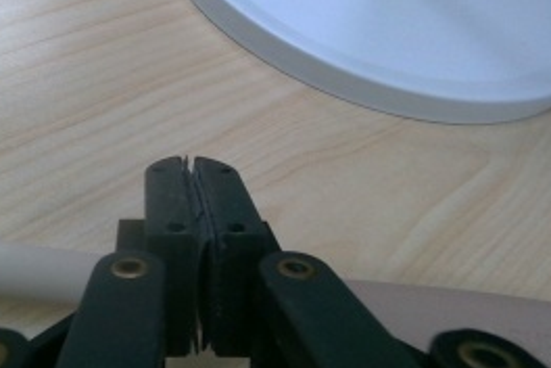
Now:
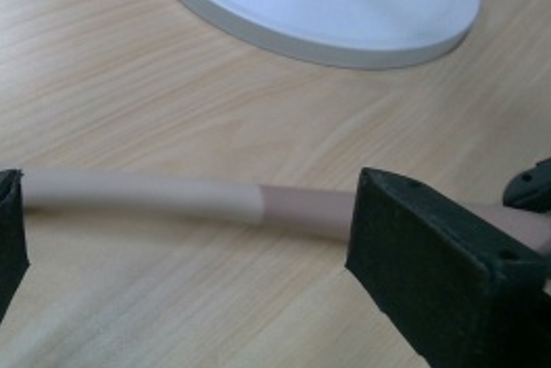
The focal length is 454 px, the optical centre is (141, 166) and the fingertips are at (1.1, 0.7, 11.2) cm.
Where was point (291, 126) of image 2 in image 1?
[355, 215]
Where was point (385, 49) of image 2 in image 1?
[482, 99]
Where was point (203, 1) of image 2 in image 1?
[232, 13]
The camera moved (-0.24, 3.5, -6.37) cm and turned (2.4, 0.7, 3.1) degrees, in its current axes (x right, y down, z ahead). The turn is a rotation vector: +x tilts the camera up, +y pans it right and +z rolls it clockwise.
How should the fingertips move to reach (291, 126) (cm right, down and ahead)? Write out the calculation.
Same point in image 1: (355, 215)
Lens distortion: small
Corrected for the turn = (355, 215) rotated by (-2.4, -0.7, -3.1) degrees = (352, 222)
Shift in y = 222 − 126 = 96 px
Pixels from centre = 222 − 166 = 56 px
Depth = (focal length × move down − pixels from centre × move ahead) / shift = (454 × 3.5 − 56 × (-6.37)) / 96 = (1589 − (-356.72)) / 96 = 1945.72 / 96 = 20.3 cm
Right of the camera = (x − centre x) × depth / focal length = (291 − 141) × 20.3 / 454 = 6.7 cm
Down from the camera = (y − centre y) × depth / focal length = (126 − 166) × 20.3 / 454 = -1.8 cm
From the fingertips = (right, down, depth) − fingertips = (6.7, -1.8, 20.3) − (1.1, 0.7, 11.2) = (5.6, -2.5, 9.1) cm
Is that point where the fingertips would close? no
